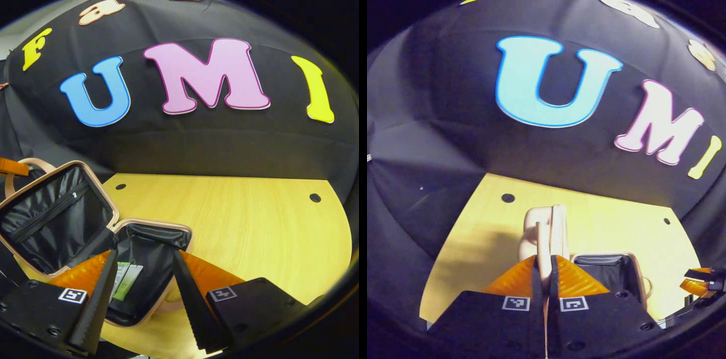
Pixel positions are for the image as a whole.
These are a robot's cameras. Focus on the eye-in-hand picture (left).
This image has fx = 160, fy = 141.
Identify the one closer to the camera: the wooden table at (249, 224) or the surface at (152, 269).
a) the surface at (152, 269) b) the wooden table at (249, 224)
a
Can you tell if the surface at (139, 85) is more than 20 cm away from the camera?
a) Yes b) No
a
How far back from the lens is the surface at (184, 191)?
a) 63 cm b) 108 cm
a
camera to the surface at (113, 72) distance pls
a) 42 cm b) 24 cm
a
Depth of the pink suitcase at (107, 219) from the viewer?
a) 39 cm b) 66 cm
a
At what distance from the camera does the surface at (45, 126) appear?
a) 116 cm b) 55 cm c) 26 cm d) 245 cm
b
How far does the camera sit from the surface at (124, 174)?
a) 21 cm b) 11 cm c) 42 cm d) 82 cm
d
